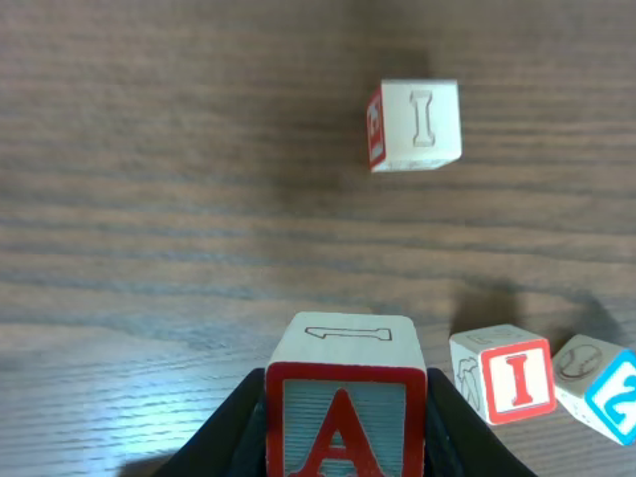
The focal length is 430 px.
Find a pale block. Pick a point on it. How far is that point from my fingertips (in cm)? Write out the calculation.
Where the fingertips would meet: pixel (337, 391), depth ≈ 9.5 cm
Pale block: pixel (501, 353), depth ≈ 16.7 cm
Ahead = object depth - fingertip depth = 16.7 - 9.5 = 7.2 cm
Right of the fingertips ≈ 6.3 cm
Down from the fingertips ≈ 1.1 cm
Distance = sqrt(ahead^2 + right^2 + down^2) = sqrt(7.2^2 + 6.3^2 + 1.1^2) = 9.6 cm
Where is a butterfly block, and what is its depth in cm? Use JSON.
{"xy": [612, 395], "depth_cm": 17.4}
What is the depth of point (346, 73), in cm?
18.9
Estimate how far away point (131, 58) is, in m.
0.176
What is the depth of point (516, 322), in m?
0.200
